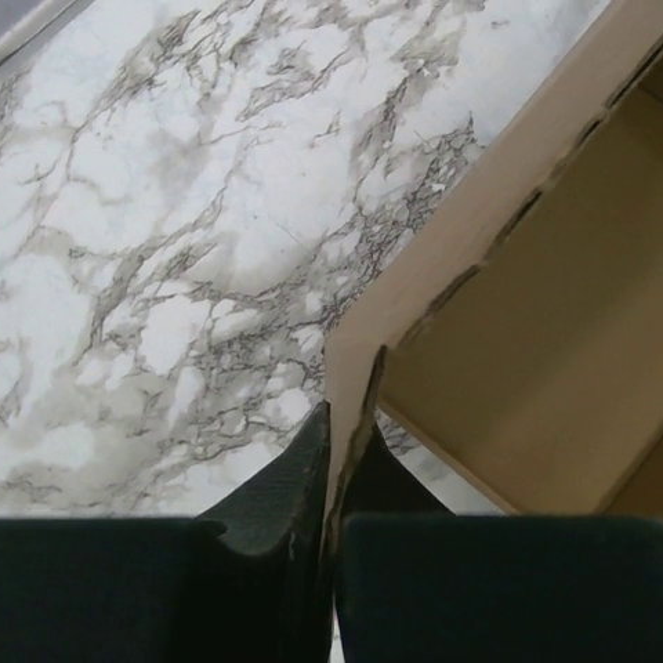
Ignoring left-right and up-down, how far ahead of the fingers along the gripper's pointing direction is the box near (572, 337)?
14.8 centimeters
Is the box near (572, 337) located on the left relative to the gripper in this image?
no
